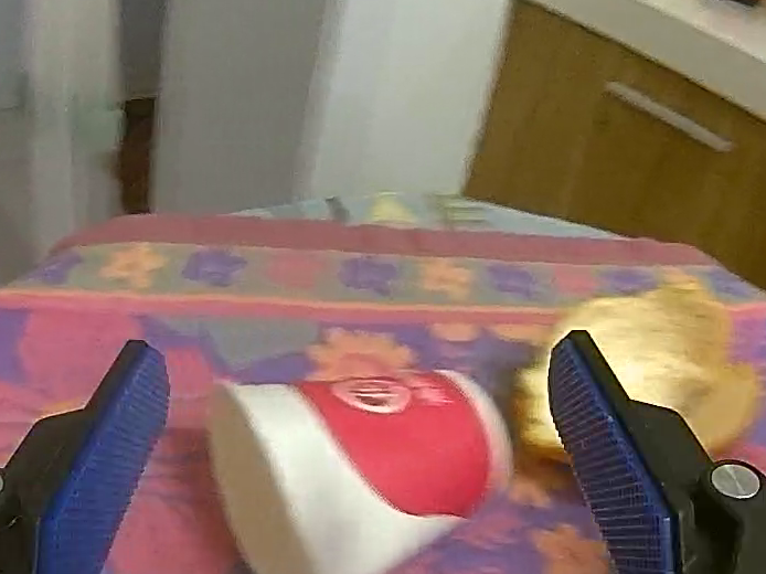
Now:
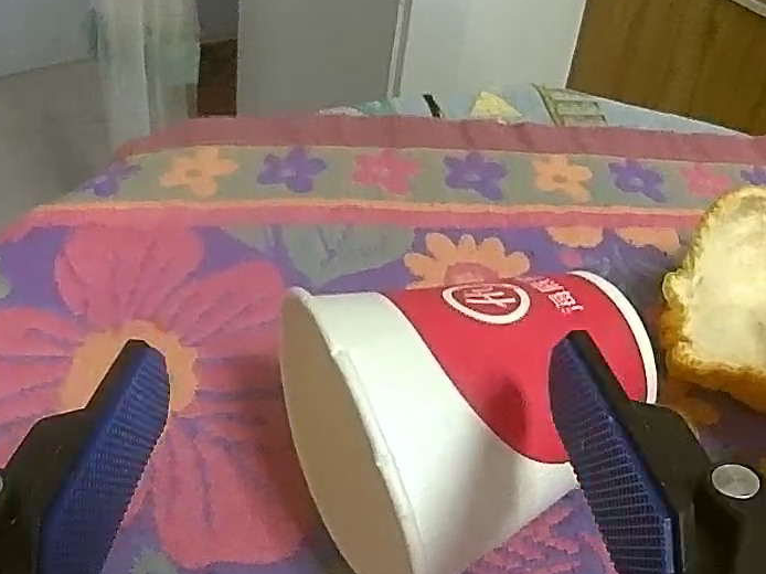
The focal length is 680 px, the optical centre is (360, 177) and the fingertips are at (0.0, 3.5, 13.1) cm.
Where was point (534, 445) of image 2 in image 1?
[407, 503]
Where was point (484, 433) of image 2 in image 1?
[372, 497]
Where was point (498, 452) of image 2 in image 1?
[383, 511]
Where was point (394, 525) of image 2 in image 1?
[303, 560]
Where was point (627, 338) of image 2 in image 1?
[482, 426]
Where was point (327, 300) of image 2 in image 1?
[244, 388]
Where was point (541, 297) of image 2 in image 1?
[417, 392]
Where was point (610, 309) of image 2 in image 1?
[470, 403]
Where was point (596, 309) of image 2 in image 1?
[462, 402]
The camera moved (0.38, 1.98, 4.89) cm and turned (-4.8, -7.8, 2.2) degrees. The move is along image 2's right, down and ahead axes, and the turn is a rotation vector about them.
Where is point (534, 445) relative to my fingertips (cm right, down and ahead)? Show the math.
In image 1: (407, 503)
Lens distortion: too large to triangulate
Estimated depth ≈ 13.0 cm
Right of the camera ≈ 3.6 cm
Down from the camera ≈ 5.6 cm
From the fingertips = (right, down, depth) − fingertips = (3.6, 5.6, 13.0) − (0.0, 3.5, 13.1) = (3.6, 2.1, -0.1) cm
Between the fingers? no
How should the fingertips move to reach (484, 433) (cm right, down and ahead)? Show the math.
In image 1: (372, 497)
Lens distortion: too large to triangulate
Estimated depth ≈ 12.7 cm
Right of the camera ≈ 2.5 cm
Down from the camera ≈ 5.1 cm
From the fingertips = (right, down, depth) − fingertips = (2.5, 5.1, 12.7) − (0.0, 3.5, 13.1) = (2.5, 1.6, -0.4) cm
Between the fingers? maybe
